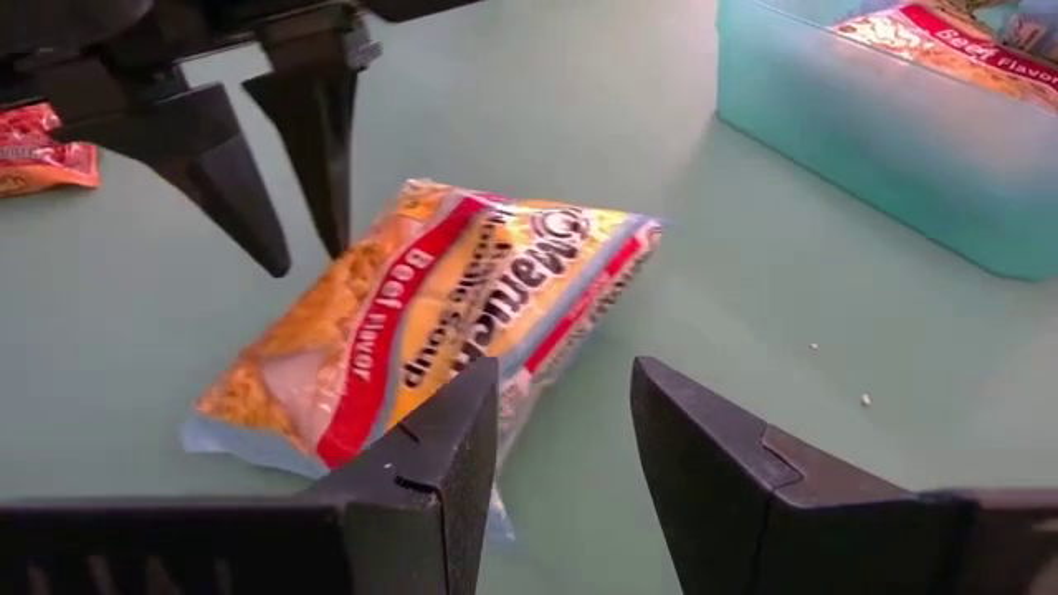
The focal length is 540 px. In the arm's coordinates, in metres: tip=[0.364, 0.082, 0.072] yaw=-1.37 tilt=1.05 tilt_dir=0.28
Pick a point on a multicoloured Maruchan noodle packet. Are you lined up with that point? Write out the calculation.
Multicoloured Maruchan noodle packet: pixel (483, 273)
Where the gripper would land if lowered vertically: (595, 519)
Offset right in the image: about -0.031 m
Offset up in the image: about 0.065 m
Image right, in the arm's axes = (cos(yaw), sin(yaw)) = (cos(-1.37), sin(-1.37)) = (0.199, -0.980)
Image up, in the arm's axes = (-sin(yaw), cos(yaw)) = (0.980, 0.199)
Move = offset right * image right + offset up * image up = -0.031 * (0.199, -0.980) + 0.065 * (0.980, 0.199) = (0.058, 0.043) m
New position = tip + move = (0.364, 0.082) + (0.058, 0.043) = (0.422, 0.125) m
Distance to move = sqrt(0.058^2 + 0.043^2) = 0.072 m
Lined up (within 0.02 m)? 0.072 >= 0.02, so no
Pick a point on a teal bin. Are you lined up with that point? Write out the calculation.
Teal bin: pixel (928, 142)
Where the gripper would land if lowered vertically: (595, 519)
Offset right in the image: about 0.140 m
Offset up in the image: about 0.126 m
Image right, in the arm's axes = (cos(yaw), sin(yaw)) = (cos(-1.37), sin(-1.37)) = (0.199, -0.980)
Image up, in the arm's axes = (-sin(yaw), cos(yaw)) = (0.980, 0.199)
Move = offset right * image right + offset up * image up = 0.140 * (0.199, -0.980) + 0.126 * (0.980, 0.199) = (0.151, -0.112) m
New position = tip + move = (0.364, 0.082) + (0.151, -0.112) = (0.515, -0.030) m
Distance to move = sqrt(0.151^2 + (-0.112)^2) = 0.188 m
Lined up (within 0.02 m)? 0.188 >= 0.02, so no
